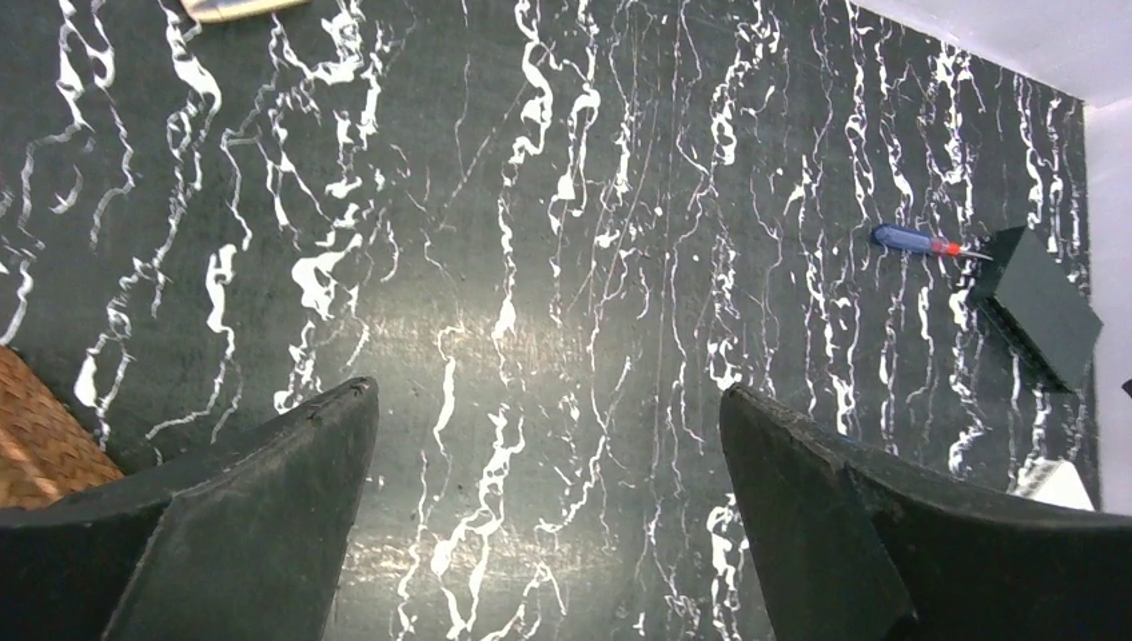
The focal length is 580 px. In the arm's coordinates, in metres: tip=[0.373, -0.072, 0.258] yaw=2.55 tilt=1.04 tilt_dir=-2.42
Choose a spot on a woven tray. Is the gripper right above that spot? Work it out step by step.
Woven tray: at (52, 460)
Going straight down, the gripper lands at: (402, 391)
Error right in the picture: about -0.162 m
Error up in the picture: about -0.030 m
Picture right, in the arm's axes = (cos(yaw), sin(yaw)) = (cos(2.55), sin(2.55)) = (-0.830, 0.558)
Picture up, in the arm's axes = (-sin(yaw), cos(yaw)) = (-0.558, -0.830)
Move = error right * picture right + error up * picture up = -0.162 * (-0.830, 0.558) + (-0.030) * (-0.558, -0.830) = (0.151, -0.065) m
Goal = tip + move = (0.373, -0.072) + (0.151, -0.065) = (0.524, -0.137) m
Distance to move = sqrt(0.151^2 + (-0.065)^2) = 0.164 m
Lined up (within 0.02 m)? 0.164 >= 0.02, so no
